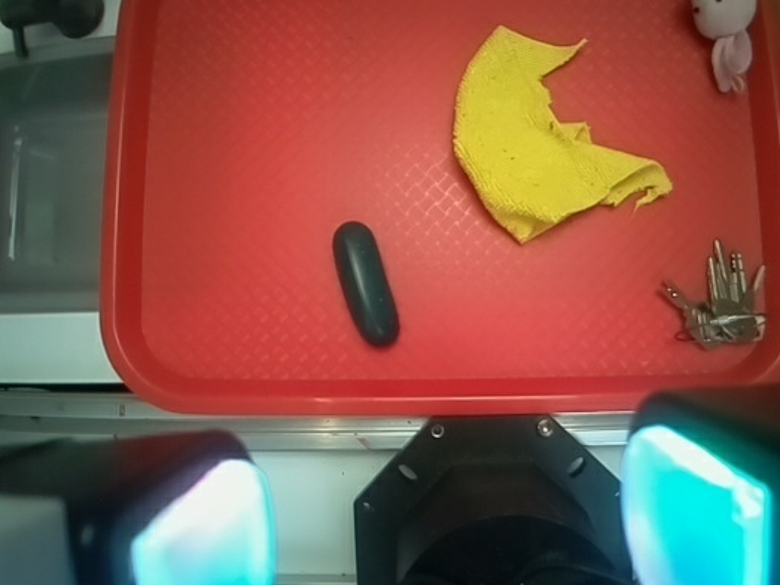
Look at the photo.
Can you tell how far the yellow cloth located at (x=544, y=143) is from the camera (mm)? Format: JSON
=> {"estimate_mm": 269}
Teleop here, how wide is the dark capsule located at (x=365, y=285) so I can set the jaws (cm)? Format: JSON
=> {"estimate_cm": 2.4}
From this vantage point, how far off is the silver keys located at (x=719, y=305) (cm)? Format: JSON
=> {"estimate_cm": 28.1}
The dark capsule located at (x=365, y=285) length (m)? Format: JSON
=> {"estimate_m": 0.071}
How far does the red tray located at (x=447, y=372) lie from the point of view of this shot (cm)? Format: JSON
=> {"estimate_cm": 28.2}
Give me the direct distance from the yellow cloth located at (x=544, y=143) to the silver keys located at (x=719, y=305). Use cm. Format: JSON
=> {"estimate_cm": 13.9}
